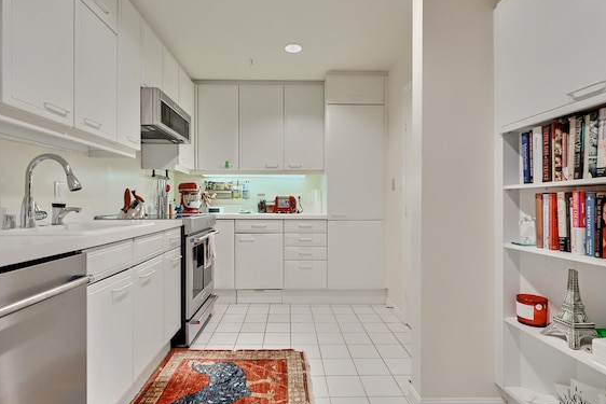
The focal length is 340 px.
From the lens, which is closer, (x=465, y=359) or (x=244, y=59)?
(x=465, y=359)

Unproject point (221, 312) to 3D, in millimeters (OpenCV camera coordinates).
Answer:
(-801, 1091, 3340)

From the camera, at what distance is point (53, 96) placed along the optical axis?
156 cm

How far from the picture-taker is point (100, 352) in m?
1.38

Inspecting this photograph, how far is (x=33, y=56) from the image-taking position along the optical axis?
56.8 inches

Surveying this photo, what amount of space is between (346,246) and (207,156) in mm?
1867

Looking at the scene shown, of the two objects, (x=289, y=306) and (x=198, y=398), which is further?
(x=289, y=306)

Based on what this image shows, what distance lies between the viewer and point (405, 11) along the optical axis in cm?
259

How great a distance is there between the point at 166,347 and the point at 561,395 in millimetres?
2248

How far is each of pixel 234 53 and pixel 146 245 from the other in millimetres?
2141

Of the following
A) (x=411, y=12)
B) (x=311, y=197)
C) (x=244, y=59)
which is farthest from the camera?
(x=311, y=197)

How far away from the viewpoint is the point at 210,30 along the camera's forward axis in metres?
2.81

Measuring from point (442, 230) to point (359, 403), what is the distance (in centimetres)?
101

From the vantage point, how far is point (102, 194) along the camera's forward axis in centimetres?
246

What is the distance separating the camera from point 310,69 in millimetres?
3632

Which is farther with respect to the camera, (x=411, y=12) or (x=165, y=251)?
(x=411, y=12)

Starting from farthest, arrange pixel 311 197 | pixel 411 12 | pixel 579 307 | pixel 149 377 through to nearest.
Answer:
pixel 311 197 → pixel 411 12 → pixel 149 377 → pixel 579 307

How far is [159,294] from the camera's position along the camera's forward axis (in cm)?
204

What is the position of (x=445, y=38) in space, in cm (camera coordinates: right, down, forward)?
(73, -84, 179)

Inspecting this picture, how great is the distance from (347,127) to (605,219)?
2.70 metres

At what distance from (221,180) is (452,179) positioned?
3019mm

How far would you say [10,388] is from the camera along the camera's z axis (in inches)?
34.1

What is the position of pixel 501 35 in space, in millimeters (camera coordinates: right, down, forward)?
(969, -815, 1720)
